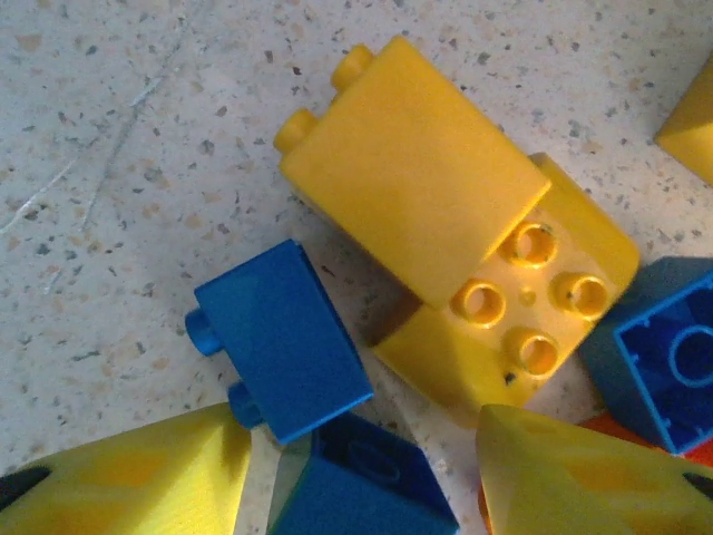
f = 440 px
Q1. How far does the spot at (x=313, y=400) lie from the point of view of this shot?
A1. 76mm

Q2. How far away does the spot at (x=437, y=501) sit from the point where this was shot?
A2. 85mm

Q3. How much distance separates the camera from the spot at (x=534, y=387)?
A3. 92mm

Q4. How far is the spot at (x=616, y=29) from me, looking through this camera?
A4. 109mm

Q5. Say how far the spot at (x=616, y=29) is from the spot at (x=589, y=322).
A5. 76mm

Q6. What's the distance to the spot at (x=445, y=363) from the camera position?
A6. 93mm

Q7. Estimate the distance from the camera to the spot at (x=221, y=217).
A7. 104mm

